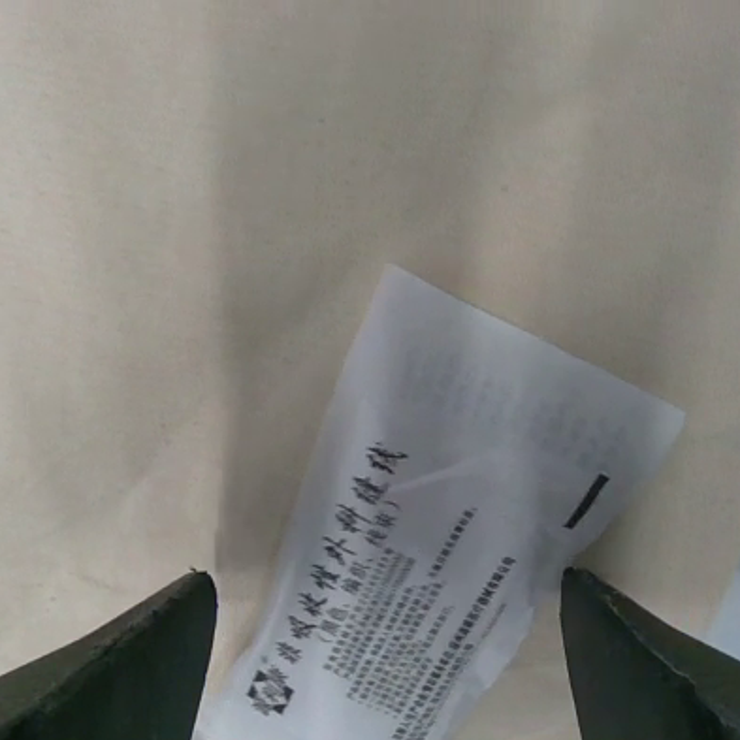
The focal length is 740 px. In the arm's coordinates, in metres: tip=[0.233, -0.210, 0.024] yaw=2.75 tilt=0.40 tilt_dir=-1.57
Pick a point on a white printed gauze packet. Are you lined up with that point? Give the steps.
White printed gauze packet: at (447, 622)
Spot straight below the gripper: (394, 562)
Gap right in the image ≈ 0.011 m
Gap up in the image ≈ -0.015 m
Image right, in the arm's axes = (cos(yaw), sin(yaw)) = (cos(2.75), sin(2.75)) = (-0.924, 0.382)
Image up, in the arm's axes = (-sin(yaw), cos(yaw)) = (-0.382, -0.924)
Move = gap right × image right + gap up × image up = 0.011 × (-0.924, 0.382) + (-0.015) × (-0.382, -0.924) = (-0.004, 0.018) m
New position = tip + move = (0.233, -0.210) + (-0.004, 0.018) = (0.229, -0.192) m
Distance to move = √((-0.004)² + 0.018²) = 0.018 m
Lined up (within 0.02 m)? 0.018 < 0.02, so yes
